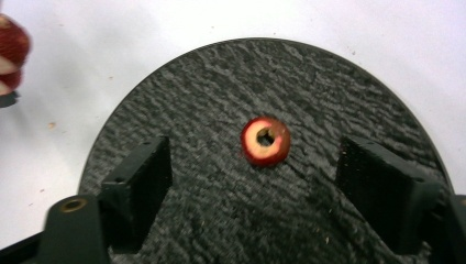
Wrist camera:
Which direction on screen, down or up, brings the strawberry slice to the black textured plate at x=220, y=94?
up

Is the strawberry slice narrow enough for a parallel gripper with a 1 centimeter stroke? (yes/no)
no

